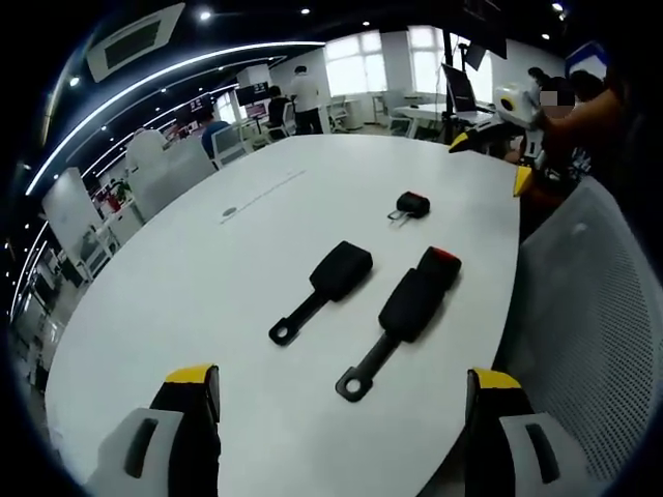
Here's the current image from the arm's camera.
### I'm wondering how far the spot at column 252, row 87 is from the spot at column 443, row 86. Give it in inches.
126.5 inches

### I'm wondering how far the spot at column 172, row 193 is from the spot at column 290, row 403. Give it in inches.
44.4 inches

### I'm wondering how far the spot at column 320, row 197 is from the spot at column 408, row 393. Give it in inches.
15.7 inches

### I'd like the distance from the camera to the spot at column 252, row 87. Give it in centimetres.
264.1 centimetres

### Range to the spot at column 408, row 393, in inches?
7.0 inches

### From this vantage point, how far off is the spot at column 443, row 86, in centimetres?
243.5 centimetres

